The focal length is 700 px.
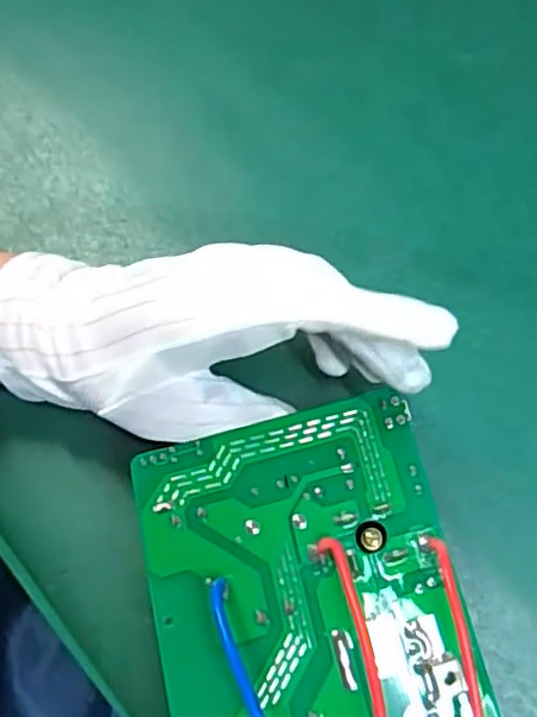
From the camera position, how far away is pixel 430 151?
0.38 meters

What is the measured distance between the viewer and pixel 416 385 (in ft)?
0.90

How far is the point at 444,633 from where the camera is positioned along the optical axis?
0.845 feet

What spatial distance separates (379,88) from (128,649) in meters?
0.32

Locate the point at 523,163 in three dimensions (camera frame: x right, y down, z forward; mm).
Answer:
(144, -110, 372)

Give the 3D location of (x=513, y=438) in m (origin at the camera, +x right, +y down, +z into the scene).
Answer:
(0.119, 0.038, 0.329)

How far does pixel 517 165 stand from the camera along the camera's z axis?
0.37 metres

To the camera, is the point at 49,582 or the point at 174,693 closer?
the point at 174,693

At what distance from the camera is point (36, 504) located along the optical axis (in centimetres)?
33.9

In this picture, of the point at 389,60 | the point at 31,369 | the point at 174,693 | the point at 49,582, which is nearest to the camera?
the point at 174,693

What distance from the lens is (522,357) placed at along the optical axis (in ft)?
1.11

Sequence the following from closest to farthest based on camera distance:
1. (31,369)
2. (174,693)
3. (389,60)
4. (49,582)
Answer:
(174,693), (31,369), (49,582), (389,60)

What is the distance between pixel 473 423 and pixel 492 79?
0.681 feet

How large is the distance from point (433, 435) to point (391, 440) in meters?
0.06

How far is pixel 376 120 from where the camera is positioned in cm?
39.2

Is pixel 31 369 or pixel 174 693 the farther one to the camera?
pixel 31 369

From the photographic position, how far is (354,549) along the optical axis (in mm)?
269

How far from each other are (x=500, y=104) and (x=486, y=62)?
0.097ft

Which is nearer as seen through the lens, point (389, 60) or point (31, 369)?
point (31, 369)

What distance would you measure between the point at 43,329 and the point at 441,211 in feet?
0.69

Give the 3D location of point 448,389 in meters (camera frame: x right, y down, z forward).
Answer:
(0.089, 0.015, 0.337)

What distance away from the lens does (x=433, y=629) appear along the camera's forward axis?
25.8 centimetres

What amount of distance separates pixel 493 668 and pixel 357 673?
0.268 ft
